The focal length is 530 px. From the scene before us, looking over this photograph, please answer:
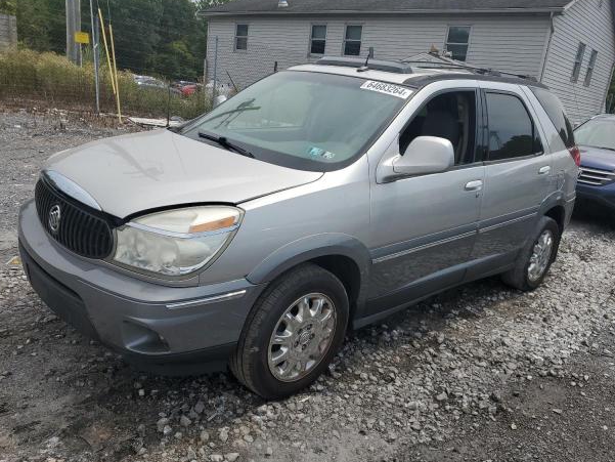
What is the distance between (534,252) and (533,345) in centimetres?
115

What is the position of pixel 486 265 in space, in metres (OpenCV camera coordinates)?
(1.43, 0.28, 4.21)

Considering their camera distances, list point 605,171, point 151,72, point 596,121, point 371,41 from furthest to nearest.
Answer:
point 371,41
point 151,72
point 596,121
point 605,171

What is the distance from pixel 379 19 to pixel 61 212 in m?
19.9

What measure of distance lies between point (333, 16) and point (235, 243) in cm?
2113

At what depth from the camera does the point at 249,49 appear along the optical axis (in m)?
24.2

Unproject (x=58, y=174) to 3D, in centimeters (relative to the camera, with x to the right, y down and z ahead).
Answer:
(-134, -30, 286)

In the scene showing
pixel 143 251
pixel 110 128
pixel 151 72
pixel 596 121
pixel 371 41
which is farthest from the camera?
pixel 371 41

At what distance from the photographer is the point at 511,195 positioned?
13.5 ft

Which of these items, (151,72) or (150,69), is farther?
(150,69)

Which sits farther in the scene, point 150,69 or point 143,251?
point 150,69

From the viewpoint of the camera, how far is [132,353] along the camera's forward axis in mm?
2421

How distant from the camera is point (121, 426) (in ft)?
8.61

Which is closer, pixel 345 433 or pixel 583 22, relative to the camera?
pixel 345 433

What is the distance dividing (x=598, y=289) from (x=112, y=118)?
10.4 m

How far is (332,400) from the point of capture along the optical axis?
304 centimetres

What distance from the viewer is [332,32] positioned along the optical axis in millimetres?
21846

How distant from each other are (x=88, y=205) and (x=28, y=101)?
11.6 metres

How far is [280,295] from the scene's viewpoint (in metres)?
2.66

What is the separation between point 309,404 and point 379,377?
0.56 meters

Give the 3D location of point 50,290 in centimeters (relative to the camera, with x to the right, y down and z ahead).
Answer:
(-129, 30, 267)

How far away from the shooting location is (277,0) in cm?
2477

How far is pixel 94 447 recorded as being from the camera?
2.47 metres
